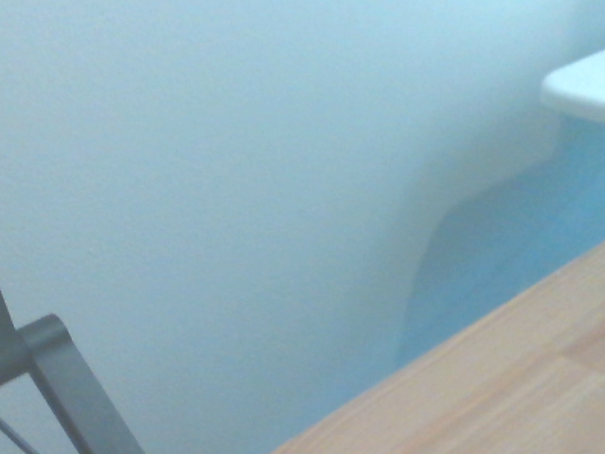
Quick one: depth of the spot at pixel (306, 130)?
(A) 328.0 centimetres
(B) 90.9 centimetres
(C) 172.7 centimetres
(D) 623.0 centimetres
B
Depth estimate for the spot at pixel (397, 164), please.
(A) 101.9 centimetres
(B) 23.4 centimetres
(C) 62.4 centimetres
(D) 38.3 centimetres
A
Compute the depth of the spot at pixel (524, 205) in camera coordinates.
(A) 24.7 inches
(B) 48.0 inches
B
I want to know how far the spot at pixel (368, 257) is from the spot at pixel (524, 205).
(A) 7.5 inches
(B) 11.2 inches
B
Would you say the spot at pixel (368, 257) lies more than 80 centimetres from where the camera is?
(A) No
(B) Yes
B
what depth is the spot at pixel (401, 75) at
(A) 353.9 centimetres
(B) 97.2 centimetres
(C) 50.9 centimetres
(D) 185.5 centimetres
B
